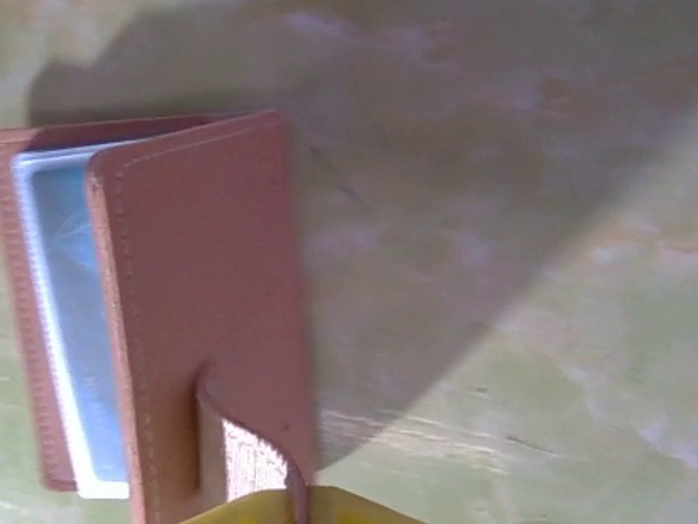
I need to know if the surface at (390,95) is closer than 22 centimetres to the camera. Yes
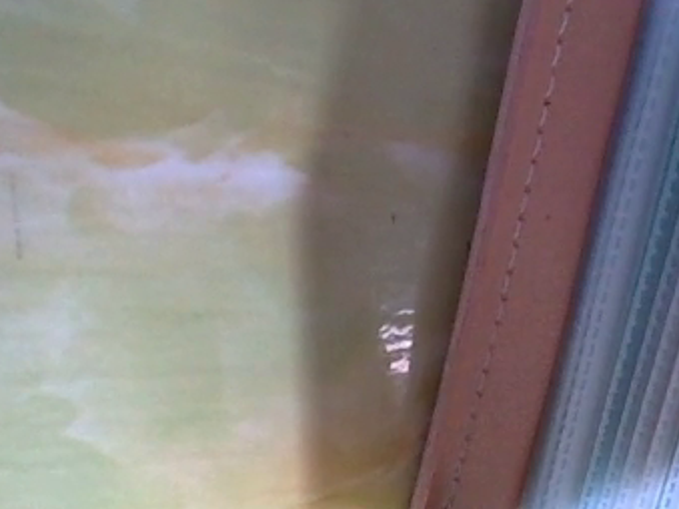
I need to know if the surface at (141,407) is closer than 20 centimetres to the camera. Yes
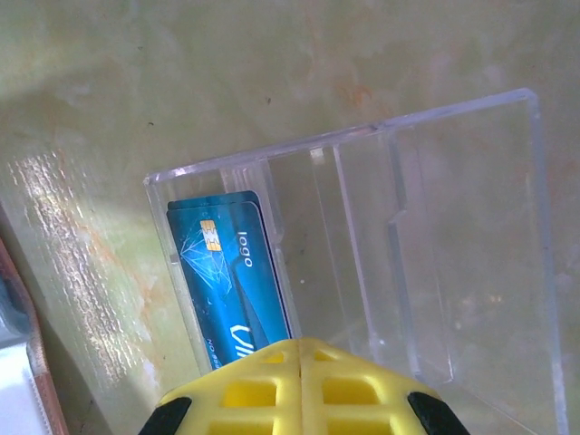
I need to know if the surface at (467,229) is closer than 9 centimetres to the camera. No
